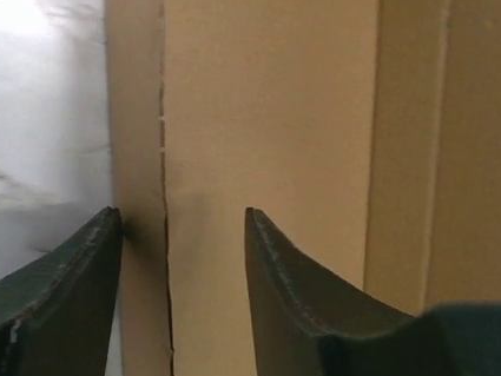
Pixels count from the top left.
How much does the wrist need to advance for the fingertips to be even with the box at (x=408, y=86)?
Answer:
75 mm
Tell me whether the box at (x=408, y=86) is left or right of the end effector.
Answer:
Right
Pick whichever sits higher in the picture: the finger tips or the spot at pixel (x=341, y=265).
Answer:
The finger tips
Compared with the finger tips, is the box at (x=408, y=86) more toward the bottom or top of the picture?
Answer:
Top
